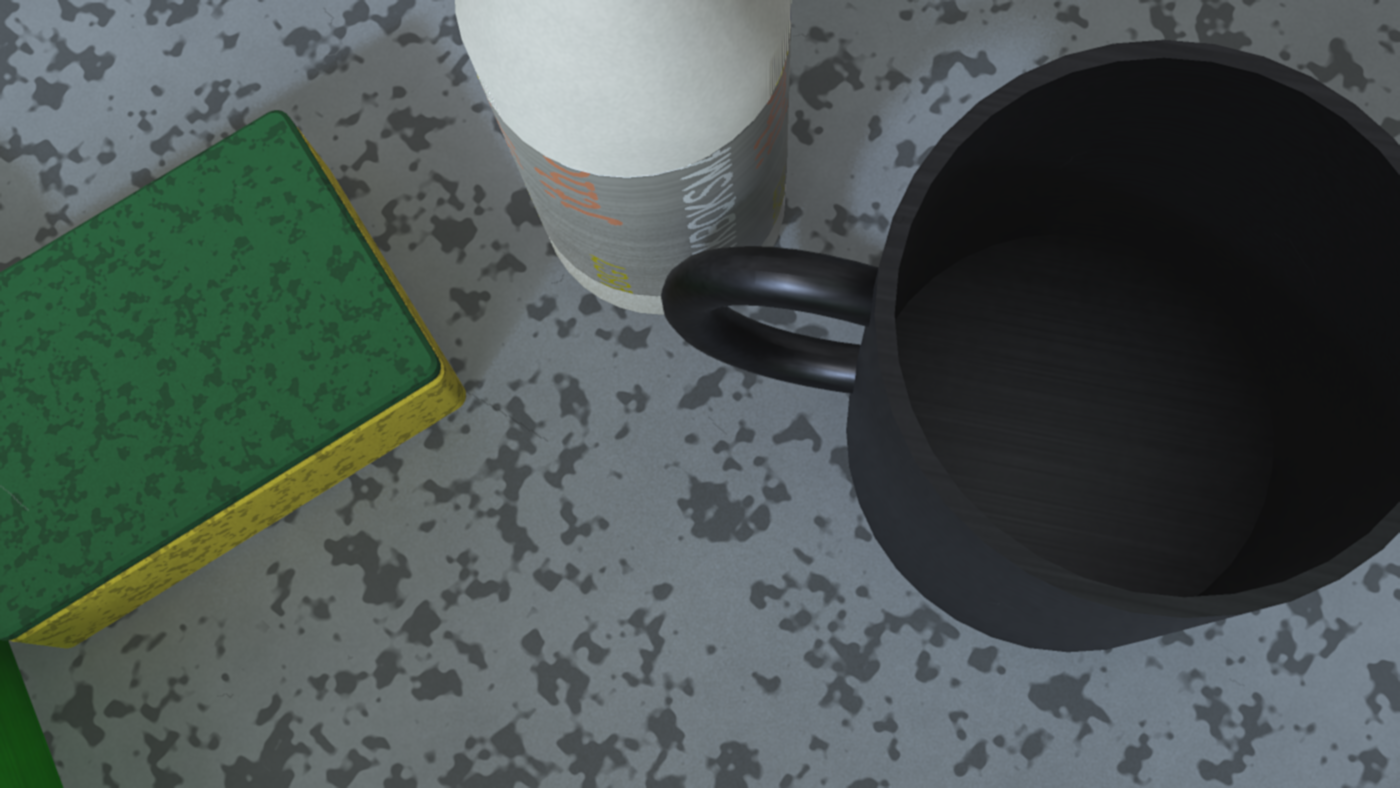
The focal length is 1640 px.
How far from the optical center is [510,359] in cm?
34.8

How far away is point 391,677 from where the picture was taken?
0.335m

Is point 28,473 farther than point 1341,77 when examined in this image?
No

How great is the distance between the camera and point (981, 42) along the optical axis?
1.176 ft

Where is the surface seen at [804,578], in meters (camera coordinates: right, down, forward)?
(0.021, 0.038, 0.336)

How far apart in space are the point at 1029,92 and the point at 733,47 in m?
0.048

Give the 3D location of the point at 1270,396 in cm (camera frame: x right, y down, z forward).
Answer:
(11.6, 0.1, 33.5)

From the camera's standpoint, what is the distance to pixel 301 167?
0.323m

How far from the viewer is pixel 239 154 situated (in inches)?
12.76

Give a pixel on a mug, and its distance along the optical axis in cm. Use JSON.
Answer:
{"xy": [1110, 347], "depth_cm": 33.9}

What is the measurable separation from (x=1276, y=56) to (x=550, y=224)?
163 millimetres

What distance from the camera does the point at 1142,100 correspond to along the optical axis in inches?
10.73

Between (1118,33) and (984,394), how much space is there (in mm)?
87

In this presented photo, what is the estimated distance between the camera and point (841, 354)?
0.317 m

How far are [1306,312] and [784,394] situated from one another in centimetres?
10.4

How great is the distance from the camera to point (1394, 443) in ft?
0.859

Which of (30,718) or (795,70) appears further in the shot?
(795,70)

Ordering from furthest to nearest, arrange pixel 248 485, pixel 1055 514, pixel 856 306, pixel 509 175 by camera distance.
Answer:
pixel 509 175 > pixel 1055 514 > pixel 248 485 > pixel 856 306
